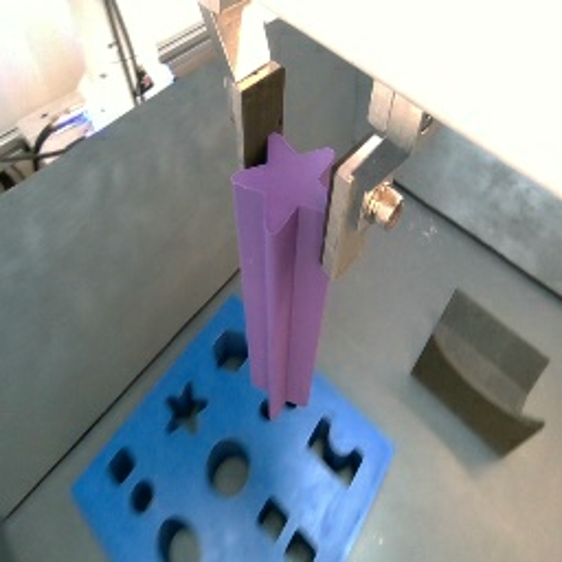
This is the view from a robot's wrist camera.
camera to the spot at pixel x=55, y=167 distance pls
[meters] The camera is 0.373 metres from the spot at pixel x=55, y=167.
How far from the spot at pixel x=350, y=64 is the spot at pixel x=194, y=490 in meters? Straight line: 0.578 metres.
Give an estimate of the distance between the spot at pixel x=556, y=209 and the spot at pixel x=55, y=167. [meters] The distance is about 0.655 metres.
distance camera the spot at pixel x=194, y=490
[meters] Around 0.326 metres.
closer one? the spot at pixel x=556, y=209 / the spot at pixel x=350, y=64 The spot at pixel x=556, y=209 is the nearer one.
